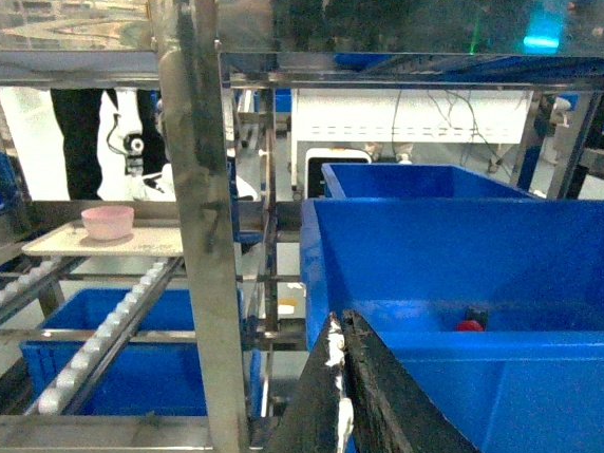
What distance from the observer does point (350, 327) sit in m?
0.089

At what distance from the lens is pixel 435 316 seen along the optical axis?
0.633m

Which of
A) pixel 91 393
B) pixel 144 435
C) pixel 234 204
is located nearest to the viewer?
pixel 234 204

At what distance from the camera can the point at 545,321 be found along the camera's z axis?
0.621 meters

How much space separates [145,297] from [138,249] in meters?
0.219

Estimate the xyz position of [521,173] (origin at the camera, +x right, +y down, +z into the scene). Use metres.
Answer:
(0.539, -0.131, 1.045)

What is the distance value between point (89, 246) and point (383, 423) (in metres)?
1.000

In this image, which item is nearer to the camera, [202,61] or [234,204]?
[202,61]

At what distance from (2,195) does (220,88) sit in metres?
1.054

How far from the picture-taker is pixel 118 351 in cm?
62.8

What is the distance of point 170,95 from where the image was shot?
0.257 m

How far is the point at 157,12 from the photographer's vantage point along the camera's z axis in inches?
9.20

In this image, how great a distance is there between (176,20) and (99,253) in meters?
0.801

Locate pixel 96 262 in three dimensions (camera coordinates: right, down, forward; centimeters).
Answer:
(-46.5, 8.1, 95.8)

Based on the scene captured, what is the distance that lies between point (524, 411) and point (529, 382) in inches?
1.23

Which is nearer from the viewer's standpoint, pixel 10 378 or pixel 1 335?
pixel 1 335

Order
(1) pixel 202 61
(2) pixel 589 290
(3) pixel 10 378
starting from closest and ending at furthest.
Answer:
(1) pixel 202 61
(2) pixel 589 290
(3) pixel 10 378

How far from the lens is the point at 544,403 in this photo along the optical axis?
1.108ft

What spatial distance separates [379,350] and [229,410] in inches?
14.17

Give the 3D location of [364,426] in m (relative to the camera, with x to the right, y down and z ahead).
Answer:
(0.012, 0.039, 0.082)

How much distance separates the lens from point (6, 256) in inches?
38.83

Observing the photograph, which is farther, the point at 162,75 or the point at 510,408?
the point at 510,408

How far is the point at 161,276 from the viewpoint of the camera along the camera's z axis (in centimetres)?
83.8
